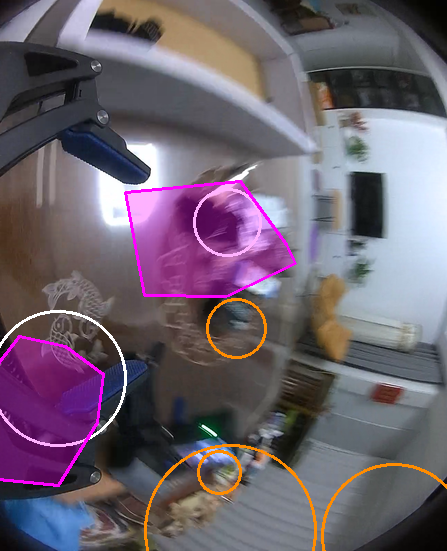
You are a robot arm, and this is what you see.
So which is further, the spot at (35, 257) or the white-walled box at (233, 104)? That would be the white-walled box at (233, 104).
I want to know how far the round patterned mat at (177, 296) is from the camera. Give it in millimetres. Looks like 320 mm.
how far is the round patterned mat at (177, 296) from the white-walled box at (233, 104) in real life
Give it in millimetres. They're about 290 mm apart.
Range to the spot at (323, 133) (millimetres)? It's about 2387 mm away.
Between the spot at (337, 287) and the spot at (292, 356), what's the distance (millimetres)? Roughly 1144 mm in a straight line.
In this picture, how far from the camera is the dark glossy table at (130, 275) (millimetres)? I'd estimate 257 mm.
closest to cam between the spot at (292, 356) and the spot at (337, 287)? Closer: the spot at (337, 287)
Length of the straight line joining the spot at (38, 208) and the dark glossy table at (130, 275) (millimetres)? My estimate is 143 mm.
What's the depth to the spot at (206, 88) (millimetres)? Close to 179 mm.
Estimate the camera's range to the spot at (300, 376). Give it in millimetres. That's 2257 mm.
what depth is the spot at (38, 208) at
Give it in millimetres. The spot at (38, 208) sits about 162 mm away.
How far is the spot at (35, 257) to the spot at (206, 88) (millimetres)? The distance is about 266 mm.
